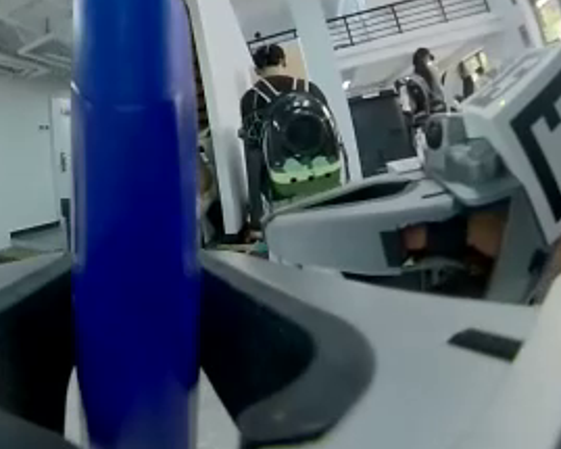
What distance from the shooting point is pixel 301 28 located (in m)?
2.005

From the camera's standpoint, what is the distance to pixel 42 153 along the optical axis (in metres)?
3.228

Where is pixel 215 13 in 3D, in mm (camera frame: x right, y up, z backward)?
(-499, 2063, -2669)

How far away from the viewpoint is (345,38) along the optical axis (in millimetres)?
6852

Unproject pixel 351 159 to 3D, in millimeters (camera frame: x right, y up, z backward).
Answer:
(473, 400, -2188)

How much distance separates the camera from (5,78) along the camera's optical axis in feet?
7.960

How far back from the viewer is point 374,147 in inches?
95.56

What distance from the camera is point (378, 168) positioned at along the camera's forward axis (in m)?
2.458

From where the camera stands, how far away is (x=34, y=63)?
2.463m

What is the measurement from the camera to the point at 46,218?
11.247 feet

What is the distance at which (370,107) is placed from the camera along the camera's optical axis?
7.786ft
